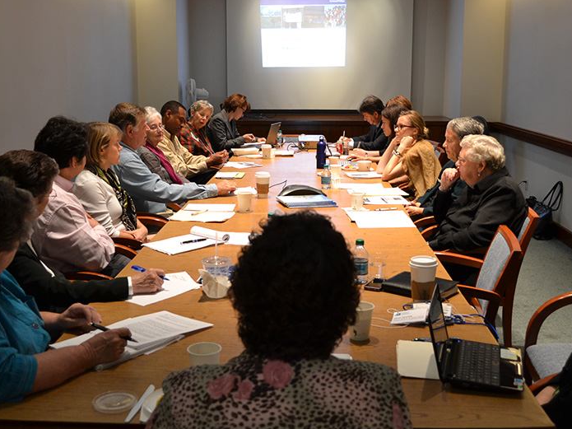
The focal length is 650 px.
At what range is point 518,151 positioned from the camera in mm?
7542

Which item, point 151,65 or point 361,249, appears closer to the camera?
point 361,249

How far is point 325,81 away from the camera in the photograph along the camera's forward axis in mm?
9418

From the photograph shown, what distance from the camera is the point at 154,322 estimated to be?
6.72ft

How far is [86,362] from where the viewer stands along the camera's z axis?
5.64 ft

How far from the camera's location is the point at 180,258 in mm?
2815

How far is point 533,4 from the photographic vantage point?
7111 mm

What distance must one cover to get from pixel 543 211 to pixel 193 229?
416 centimetres

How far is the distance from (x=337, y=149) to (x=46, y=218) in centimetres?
445

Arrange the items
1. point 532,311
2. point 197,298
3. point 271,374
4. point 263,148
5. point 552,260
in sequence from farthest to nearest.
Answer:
1. point 263,148
2. point 552,260
3. point 532,311
4. point 197,298
5. point 271,374

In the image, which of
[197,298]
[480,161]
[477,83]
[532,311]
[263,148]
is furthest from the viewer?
[477,83]

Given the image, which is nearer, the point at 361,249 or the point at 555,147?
the point at 361,249

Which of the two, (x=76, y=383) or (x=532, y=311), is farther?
(x=532, y=311)

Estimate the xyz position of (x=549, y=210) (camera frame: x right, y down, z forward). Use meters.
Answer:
(2.52, -0.04, 6.17)

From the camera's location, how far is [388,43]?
366 inches

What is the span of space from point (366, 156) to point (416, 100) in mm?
3310

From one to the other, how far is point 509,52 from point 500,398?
7.31 m

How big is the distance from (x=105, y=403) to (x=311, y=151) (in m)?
5.56

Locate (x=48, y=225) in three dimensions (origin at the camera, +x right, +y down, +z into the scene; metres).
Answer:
(-1.07, 0.05, 2.93)

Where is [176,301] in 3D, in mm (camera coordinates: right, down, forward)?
(-382, 305, 2267)

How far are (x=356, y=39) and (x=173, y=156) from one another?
443 cm

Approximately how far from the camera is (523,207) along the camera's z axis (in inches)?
132

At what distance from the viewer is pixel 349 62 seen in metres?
9.34
